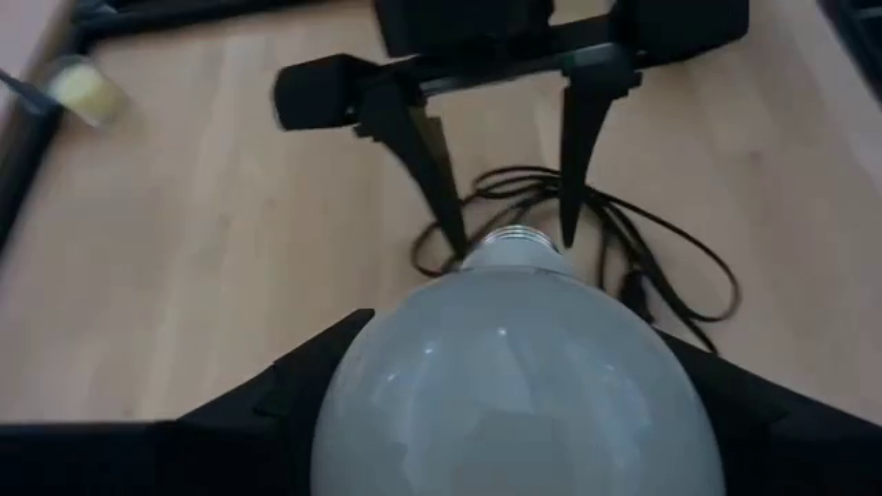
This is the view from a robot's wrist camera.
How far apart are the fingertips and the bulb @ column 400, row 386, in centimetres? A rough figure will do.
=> 4
